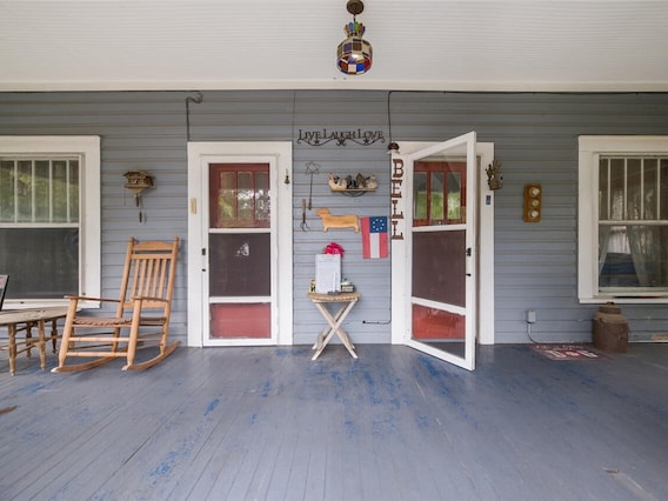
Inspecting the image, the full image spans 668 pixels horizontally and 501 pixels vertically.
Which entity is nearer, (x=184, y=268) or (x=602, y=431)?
(x=602, y=431)

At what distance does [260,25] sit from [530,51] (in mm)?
2424

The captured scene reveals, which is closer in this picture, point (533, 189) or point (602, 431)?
point (602, 431)

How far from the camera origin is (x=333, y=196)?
10.8ft

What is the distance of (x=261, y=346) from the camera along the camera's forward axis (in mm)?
3263

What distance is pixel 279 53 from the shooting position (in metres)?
2.84

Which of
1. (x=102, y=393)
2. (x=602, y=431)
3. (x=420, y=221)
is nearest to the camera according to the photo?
(x=602, y=431)

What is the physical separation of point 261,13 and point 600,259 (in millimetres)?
4161

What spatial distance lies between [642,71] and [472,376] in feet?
11.7

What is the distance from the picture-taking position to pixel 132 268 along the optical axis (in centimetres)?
329

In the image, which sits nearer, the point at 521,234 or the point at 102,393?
the point at 102,393

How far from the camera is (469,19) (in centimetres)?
239

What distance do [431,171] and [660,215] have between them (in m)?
2.68

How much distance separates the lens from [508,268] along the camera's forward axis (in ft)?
10.8

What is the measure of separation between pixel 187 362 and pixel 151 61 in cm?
290

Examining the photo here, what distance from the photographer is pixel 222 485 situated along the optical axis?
4.65 ft

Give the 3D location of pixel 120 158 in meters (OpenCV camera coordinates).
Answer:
(-2.29, -0.99, 3.35)

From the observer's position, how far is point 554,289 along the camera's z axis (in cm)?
326

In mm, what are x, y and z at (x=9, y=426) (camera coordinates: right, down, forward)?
(-1967, 1071, 1917)

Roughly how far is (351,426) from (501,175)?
2.94 m

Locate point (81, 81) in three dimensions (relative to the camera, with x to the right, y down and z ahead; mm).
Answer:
(-2675, -1795, 3323)

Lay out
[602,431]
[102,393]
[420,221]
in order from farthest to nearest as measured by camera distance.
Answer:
[420,221], [102,393], [602,431]

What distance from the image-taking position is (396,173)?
325cm
